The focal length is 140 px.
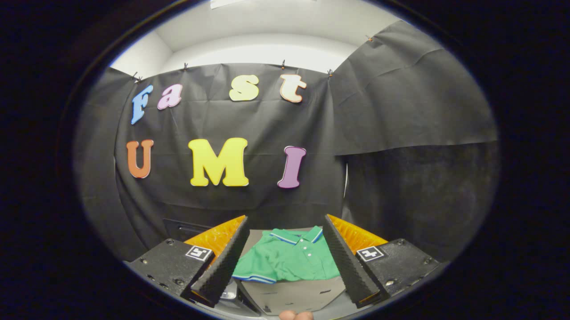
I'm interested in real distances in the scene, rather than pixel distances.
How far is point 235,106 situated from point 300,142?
48.1 cm

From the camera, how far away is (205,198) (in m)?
0.75

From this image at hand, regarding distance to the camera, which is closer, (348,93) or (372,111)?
(372,111)

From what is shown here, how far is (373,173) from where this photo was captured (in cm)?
58.8

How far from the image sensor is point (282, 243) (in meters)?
0.37

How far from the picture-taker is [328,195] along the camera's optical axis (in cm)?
83.6

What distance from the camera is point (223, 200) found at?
77.3 centimetres

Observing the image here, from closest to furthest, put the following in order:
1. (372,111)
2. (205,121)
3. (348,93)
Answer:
(372,111) < (348,93) < (205,121)

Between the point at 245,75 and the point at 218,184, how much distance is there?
0.85m

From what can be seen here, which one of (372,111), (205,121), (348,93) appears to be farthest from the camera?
(205,121)

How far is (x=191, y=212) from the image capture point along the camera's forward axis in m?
0.72

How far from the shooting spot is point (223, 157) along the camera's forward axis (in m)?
0.77

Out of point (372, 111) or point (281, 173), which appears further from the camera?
point (281, 173)

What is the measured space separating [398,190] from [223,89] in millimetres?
1155

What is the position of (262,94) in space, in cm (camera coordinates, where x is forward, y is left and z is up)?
(82.1, 16.9, 50.1)

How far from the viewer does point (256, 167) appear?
814 millimetres

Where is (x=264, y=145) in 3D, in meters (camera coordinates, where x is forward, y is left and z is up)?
(0.824, 0.142, 0.112)

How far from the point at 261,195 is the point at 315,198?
1.117 feet

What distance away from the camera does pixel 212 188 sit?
75.9 centimetres

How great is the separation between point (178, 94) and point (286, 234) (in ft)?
3.87

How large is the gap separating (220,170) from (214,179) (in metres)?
0.07

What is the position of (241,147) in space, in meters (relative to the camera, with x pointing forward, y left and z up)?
(0.794, 0.274, 0.094)
